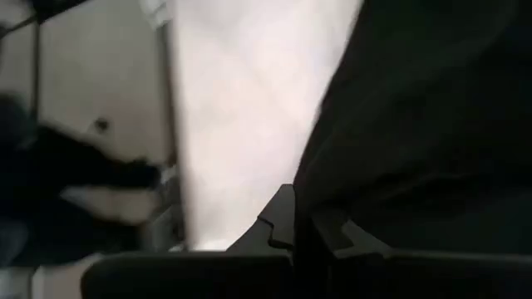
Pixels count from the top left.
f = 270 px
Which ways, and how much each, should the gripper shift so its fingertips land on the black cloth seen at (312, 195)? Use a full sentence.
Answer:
To touch the black cloth seen at (312, 195), the robot must shift its gripper 0.5 centimeters to the right, 0.9 centimeters up and 1.5 centimeters back.
